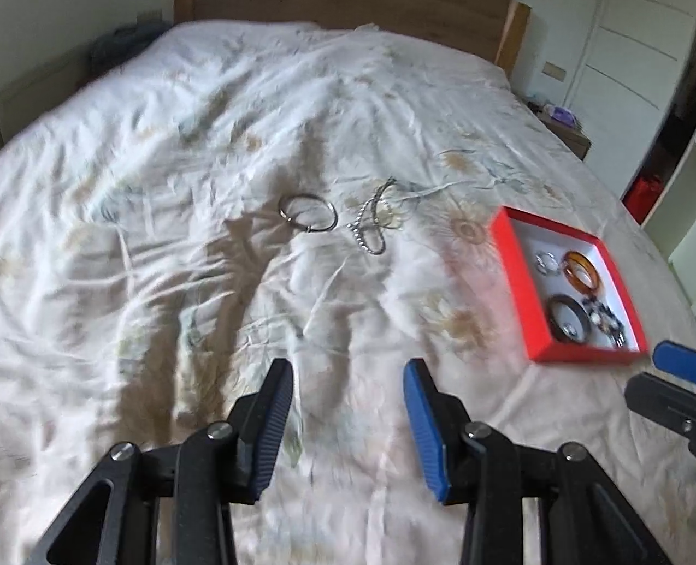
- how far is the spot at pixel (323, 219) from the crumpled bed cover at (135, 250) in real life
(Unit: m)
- Around 0.220 meters
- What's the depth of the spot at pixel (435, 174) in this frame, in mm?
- Around 510 millimeters
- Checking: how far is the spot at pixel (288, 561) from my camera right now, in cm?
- Around 16.3 centimeters
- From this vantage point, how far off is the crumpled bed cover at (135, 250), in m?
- Around 0.304 meters
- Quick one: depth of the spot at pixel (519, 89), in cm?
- Around 160.4 centimeters
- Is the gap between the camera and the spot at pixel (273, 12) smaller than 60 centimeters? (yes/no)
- No
